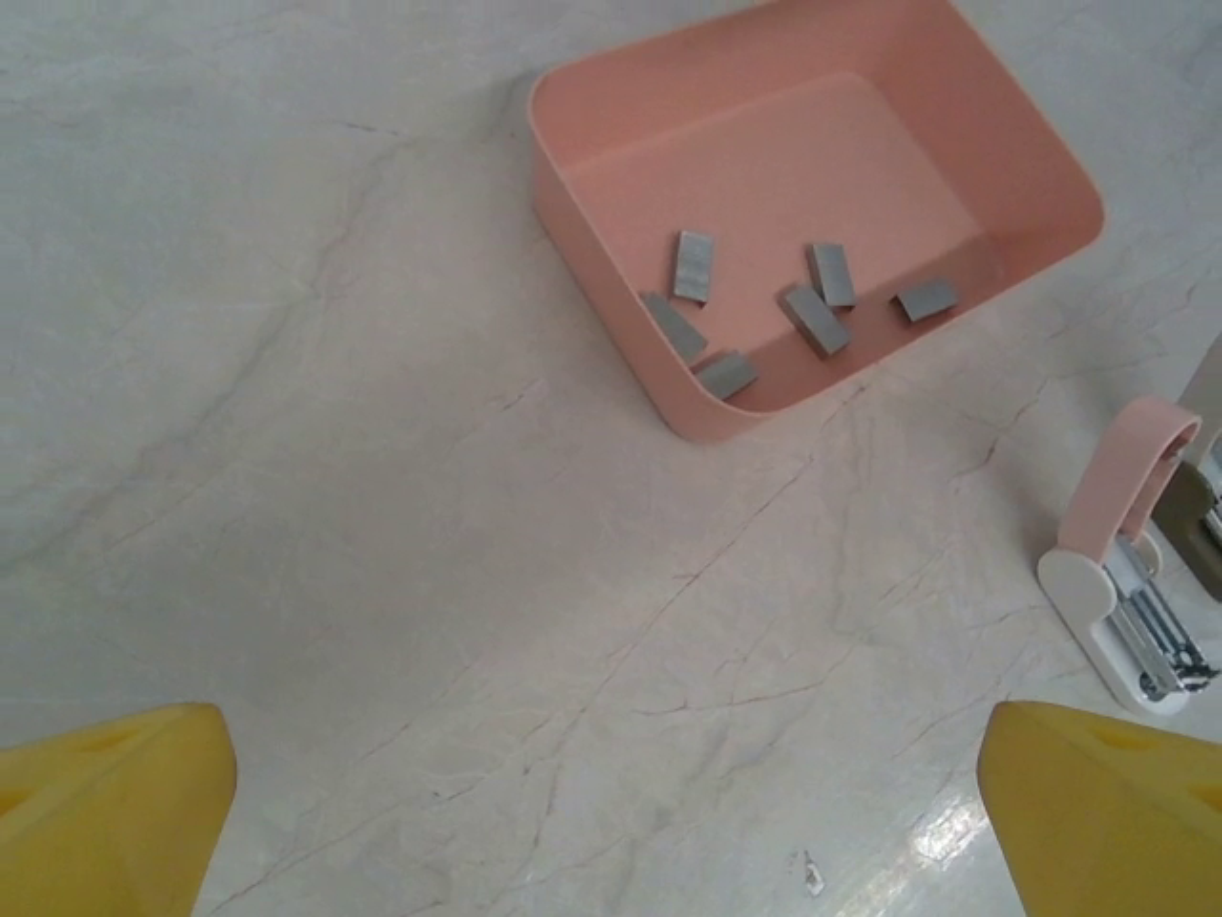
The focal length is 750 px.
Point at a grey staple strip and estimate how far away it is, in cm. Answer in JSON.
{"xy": [816, 323], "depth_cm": 26.7}
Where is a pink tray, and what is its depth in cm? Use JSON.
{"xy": [863, 125], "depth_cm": 31.0}
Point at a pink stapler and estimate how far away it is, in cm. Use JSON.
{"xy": [1100, 568], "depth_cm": 23.8}
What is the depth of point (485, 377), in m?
0.243
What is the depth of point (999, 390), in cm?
28.3
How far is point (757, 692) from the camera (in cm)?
22.9
